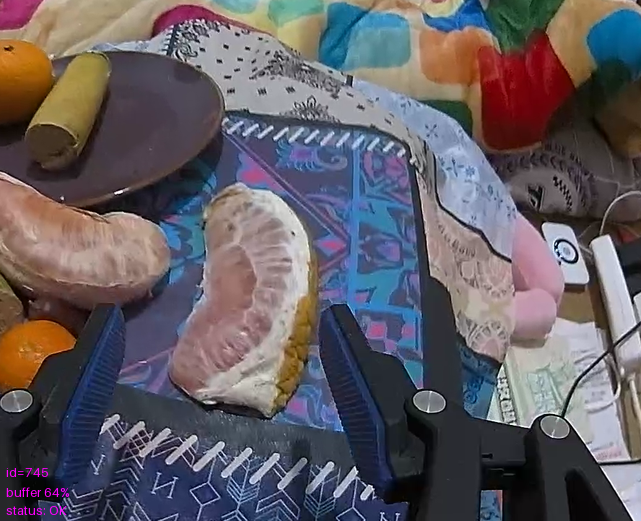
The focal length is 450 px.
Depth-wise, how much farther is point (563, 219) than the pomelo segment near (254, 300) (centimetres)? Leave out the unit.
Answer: 40.7
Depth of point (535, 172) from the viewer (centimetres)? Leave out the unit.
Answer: 54.7
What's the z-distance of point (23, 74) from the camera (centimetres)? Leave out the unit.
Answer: 21.4
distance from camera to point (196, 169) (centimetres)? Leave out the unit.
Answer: 24.6
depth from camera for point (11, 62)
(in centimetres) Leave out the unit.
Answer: 20.8
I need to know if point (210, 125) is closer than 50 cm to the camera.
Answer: yes
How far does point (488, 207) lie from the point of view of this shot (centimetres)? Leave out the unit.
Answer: 48.0
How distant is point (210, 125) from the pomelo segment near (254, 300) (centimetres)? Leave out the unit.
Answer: 11.8
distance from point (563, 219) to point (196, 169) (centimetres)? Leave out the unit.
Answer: 54.5
